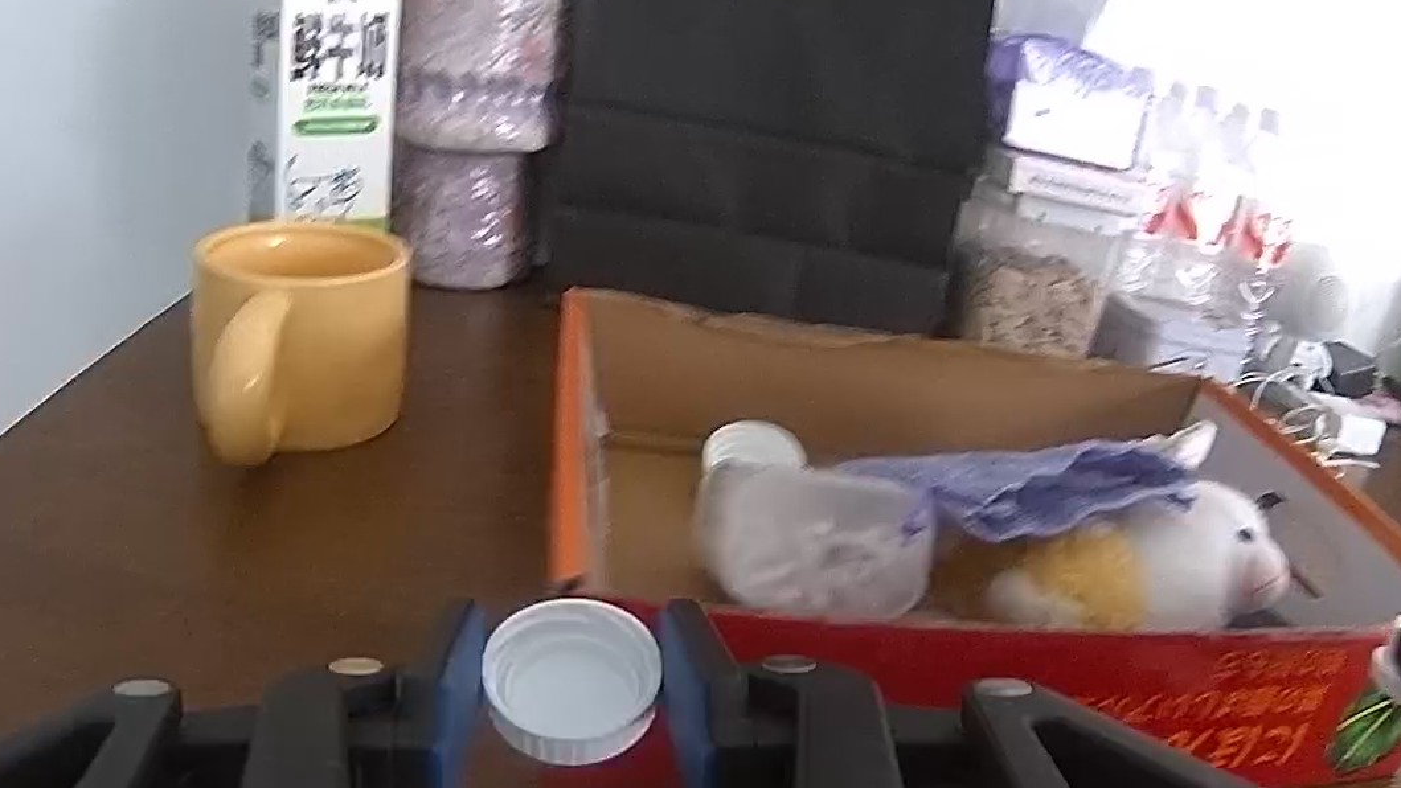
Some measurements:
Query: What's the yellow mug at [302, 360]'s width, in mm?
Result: 93 mm
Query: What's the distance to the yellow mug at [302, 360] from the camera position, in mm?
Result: 383 mm
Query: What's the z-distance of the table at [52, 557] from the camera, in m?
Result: 0.308 m
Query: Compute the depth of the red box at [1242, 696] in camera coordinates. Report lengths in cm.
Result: 22.3 cm
